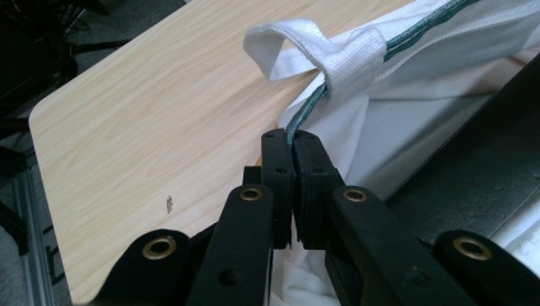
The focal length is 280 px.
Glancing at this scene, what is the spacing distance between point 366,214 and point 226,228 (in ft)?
0.112

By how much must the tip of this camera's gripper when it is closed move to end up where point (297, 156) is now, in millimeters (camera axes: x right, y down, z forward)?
(0, -1, -16)

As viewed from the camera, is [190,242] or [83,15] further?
[83,15]

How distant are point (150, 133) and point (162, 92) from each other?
0.049 metres

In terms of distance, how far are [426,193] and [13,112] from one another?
1623 millimetres

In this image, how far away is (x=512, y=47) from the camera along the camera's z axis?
0.202 metres

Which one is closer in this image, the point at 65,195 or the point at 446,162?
the point at 446,162

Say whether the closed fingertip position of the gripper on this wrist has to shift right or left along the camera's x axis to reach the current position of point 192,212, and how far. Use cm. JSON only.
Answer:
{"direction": "left", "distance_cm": 7.7}

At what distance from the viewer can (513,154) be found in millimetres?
153

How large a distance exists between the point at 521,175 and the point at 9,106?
1654 millimetres

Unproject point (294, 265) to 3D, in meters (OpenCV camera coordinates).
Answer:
(0.015, 0.067, 0.163)

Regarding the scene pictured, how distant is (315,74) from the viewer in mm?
268

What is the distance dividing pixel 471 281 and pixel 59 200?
336 mm

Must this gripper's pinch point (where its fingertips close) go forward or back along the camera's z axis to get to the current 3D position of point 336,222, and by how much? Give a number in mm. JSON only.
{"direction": "back", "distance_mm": 39}

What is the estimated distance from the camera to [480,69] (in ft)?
0.719

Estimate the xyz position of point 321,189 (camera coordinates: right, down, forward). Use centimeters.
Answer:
(1.6, 1.1, 8.4)

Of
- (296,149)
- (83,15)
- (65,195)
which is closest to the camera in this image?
(296,149)

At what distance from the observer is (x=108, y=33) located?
4.436ft

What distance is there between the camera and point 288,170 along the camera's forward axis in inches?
3.43

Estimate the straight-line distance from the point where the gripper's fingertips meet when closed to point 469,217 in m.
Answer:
0.108

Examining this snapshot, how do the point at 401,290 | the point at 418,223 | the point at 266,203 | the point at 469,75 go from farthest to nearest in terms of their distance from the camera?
the point at 469,75, the point at 418,223, the point at 266,203, the point at 401,290

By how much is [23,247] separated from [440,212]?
4.273 ft

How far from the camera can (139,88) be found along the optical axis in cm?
30.8

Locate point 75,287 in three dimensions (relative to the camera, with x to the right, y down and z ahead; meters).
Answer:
(-0.169, 0.117, 0.238)

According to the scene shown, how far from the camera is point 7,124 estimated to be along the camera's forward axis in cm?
97.2

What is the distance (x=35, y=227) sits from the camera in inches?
39.57

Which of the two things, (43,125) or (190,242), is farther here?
(43,125)
